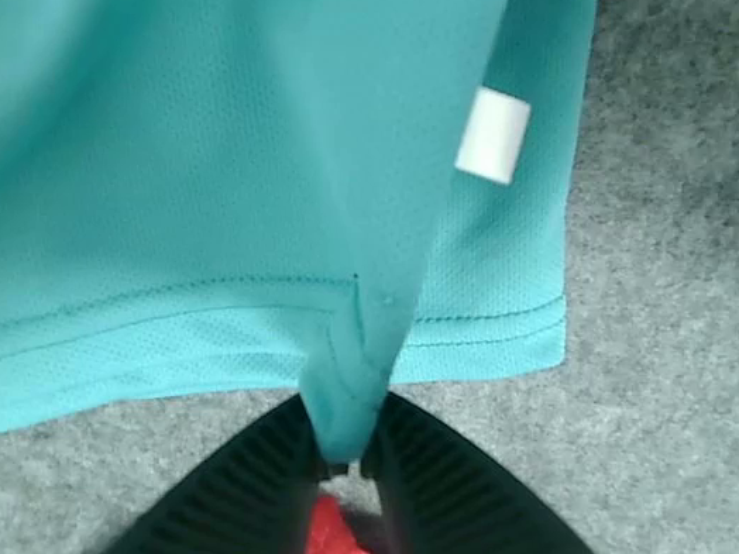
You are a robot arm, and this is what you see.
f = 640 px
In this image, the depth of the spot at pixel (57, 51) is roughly 0.123 m.
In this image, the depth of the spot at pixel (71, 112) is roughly 0.129 m.
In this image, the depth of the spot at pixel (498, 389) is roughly 0.180 m.
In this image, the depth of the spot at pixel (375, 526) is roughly 0.191 m.
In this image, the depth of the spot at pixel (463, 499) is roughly 0.094 m.
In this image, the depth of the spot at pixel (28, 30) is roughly 0.121 m.
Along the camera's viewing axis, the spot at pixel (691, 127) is 0.160 m out.
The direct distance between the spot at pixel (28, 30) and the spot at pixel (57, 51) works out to 0.006 m.
